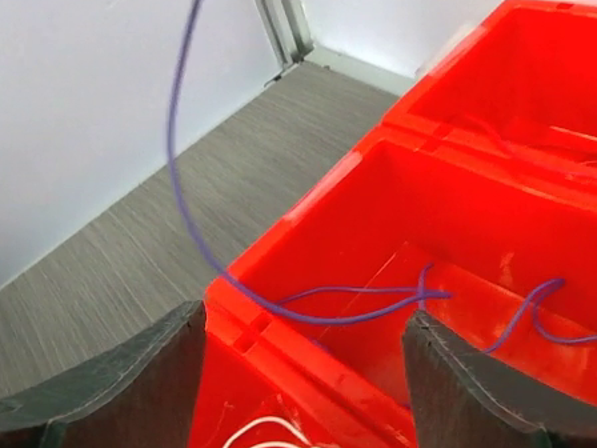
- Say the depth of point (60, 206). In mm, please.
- 466 mm
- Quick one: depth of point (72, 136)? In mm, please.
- 447 mm
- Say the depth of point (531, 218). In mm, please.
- 210 mm
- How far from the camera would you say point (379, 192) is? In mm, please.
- 259 mm
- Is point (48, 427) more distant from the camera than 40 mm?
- yes
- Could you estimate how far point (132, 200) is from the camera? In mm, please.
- 412 mm
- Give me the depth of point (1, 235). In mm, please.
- 446 mm
